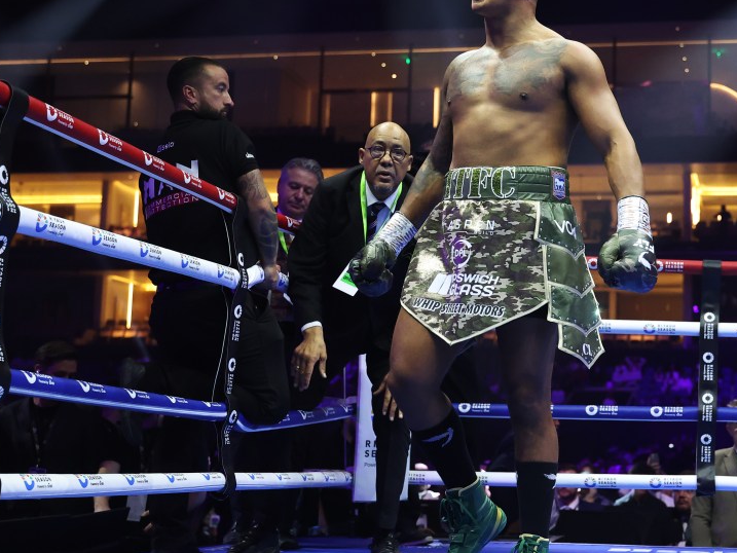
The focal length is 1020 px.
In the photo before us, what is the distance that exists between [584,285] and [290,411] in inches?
48.7

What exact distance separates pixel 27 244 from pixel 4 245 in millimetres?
16810

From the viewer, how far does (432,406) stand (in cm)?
210

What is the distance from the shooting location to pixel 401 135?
309 cm

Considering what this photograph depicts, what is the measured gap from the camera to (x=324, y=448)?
424cm

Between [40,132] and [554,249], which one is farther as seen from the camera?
[40,132]

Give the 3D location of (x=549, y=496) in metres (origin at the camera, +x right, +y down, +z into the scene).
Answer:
(0.37, 0.45, 2.06)

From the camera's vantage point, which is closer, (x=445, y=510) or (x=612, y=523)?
(x=445, y=510)

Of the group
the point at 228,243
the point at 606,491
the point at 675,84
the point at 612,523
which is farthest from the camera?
the point at 675,84

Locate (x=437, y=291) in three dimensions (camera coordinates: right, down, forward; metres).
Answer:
(0.14, 0.03, 2.05)

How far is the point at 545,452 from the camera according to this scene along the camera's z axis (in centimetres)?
207

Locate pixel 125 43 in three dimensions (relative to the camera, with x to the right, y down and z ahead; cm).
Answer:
(-402, -386, 1711)

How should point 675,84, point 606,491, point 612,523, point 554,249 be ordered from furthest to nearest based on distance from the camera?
point 675,84, point 606,491, point 612,523, point 554,249

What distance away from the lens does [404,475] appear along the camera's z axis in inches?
118

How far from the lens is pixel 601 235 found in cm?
1558

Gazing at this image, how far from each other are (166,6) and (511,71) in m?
12.0

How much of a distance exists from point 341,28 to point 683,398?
6.43m

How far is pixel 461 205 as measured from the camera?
2.08 metres

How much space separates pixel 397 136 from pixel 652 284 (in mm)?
1441

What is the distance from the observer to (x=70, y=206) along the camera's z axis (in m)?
18.8

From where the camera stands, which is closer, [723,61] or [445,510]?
[445,510]

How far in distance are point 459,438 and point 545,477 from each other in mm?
198

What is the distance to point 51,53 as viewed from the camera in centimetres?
1734
